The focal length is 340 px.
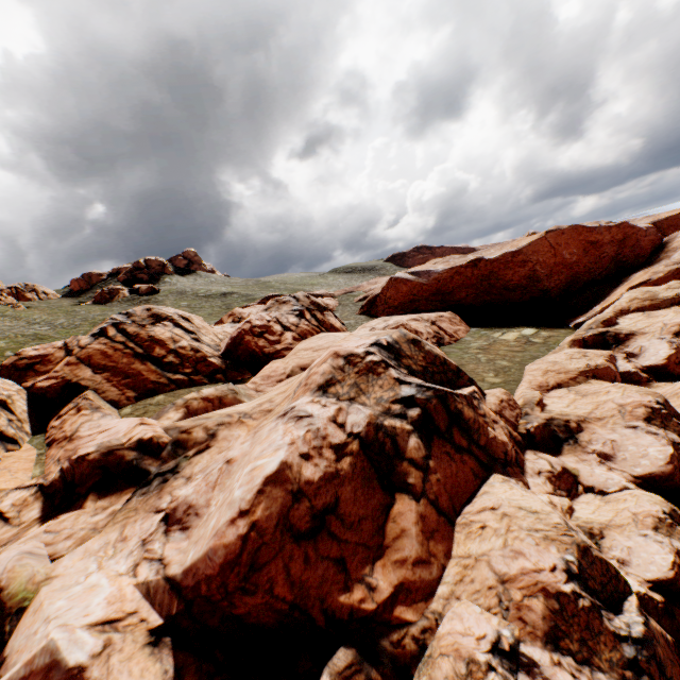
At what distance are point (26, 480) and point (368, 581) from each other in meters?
20.0

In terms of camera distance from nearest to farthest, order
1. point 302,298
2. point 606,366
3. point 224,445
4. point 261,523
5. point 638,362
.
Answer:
1. point 261,523
2. point 224,445
3. point 606,366
4. point 638,362
5. point 302,298

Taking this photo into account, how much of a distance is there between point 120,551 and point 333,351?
36.1 feet

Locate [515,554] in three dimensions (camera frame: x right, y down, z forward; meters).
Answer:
(4.51, 5.49, 8.71)

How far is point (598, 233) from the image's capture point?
4366 cm

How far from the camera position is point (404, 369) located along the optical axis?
629 inches

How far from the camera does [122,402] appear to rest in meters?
26.3

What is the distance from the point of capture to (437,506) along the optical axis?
1064 centimetres

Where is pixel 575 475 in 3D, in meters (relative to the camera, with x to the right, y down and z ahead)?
(9.83, 5.66, 14.20)

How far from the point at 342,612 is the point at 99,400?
24.7 meters

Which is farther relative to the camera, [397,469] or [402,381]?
[402,381]

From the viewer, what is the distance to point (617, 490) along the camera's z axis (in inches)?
516

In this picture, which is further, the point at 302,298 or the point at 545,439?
the point at 302,298

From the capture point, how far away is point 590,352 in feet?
76.0

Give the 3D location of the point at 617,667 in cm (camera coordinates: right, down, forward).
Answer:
(566, 668, 693)

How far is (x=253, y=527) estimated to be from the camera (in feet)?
27.7

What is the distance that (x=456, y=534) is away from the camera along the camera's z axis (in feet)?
33.8

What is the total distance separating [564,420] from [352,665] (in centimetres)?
1413

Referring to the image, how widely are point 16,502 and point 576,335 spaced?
117 feet

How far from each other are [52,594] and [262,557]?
288 inches

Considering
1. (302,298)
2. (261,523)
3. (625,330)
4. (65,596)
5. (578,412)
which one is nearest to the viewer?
(261,523)

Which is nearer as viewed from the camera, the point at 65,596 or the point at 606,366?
the point at 65,596

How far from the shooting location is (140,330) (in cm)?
3055
